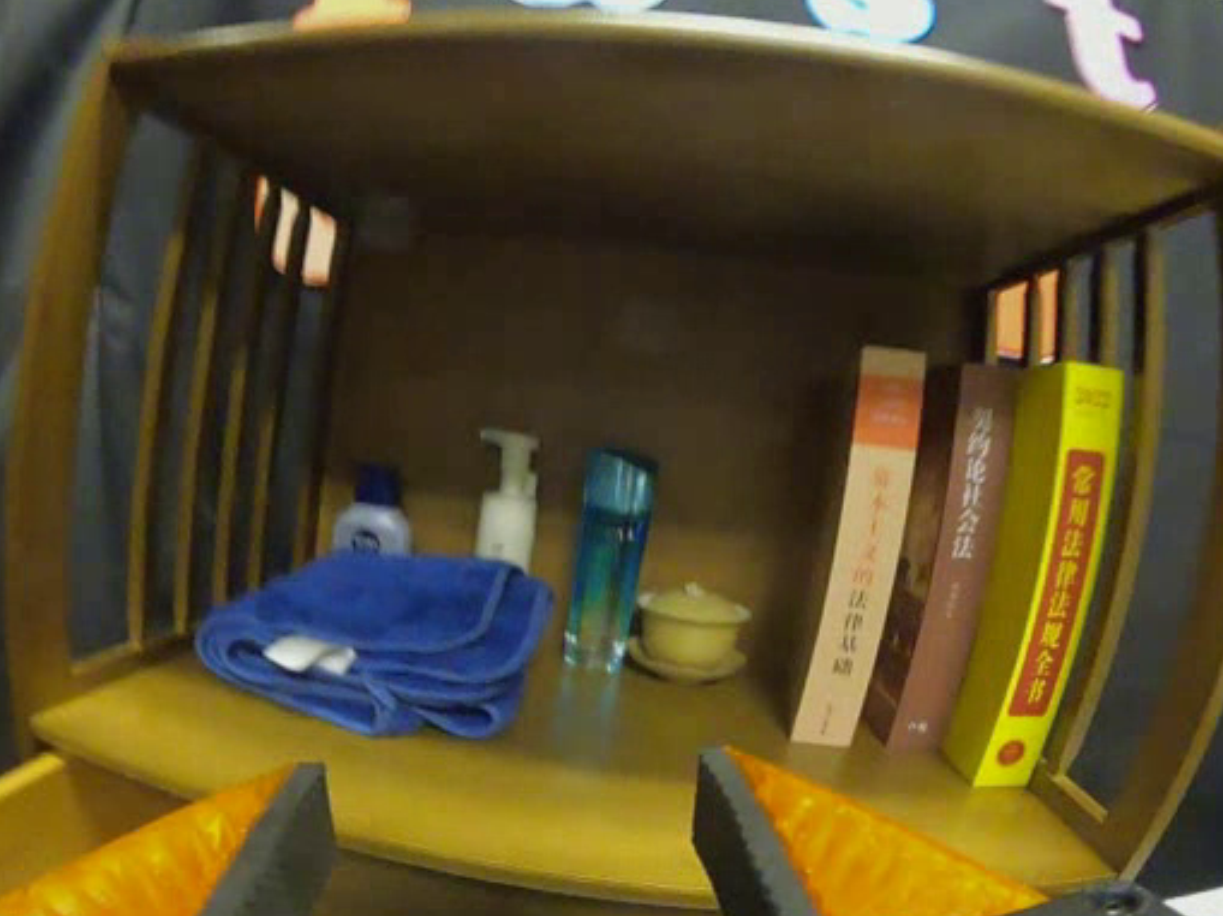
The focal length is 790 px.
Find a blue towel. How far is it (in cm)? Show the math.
Location: (438, 616)
Opposite edges: (197, 638), (534, 649)
Apparent span = √((534 - 197)² + (649 - 638)²) = 337 px
Real span ≈ 20.3 cm
Depth = focal length · real span / apparent span = 790 · 20.3 / 337 = 47.6 cm
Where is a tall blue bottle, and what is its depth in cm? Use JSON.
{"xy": [618, 484], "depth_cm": 57.9}
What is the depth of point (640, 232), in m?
0.608
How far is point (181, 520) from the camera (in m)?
0.485
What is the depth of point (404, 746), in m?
0.406
